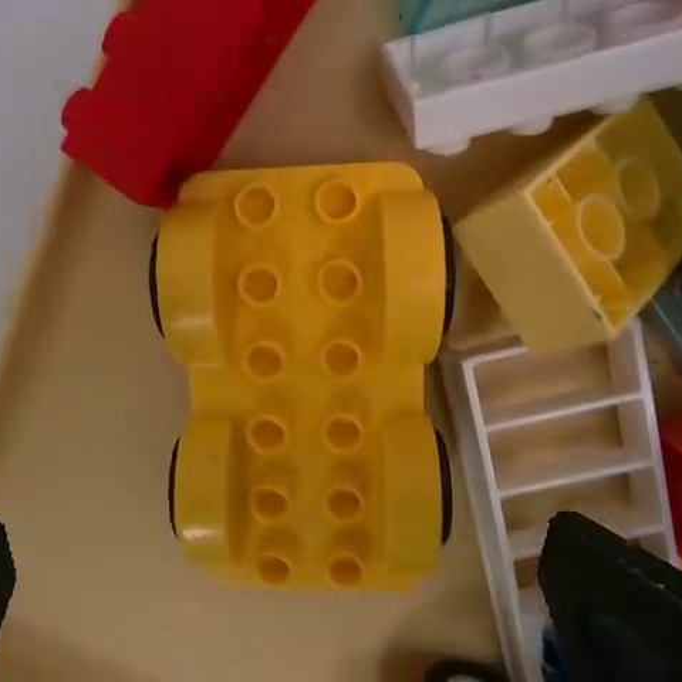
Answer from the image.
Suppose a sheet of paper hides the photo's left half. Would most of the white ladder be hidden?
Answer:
No
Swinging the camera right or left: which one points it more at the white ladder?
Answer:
Right
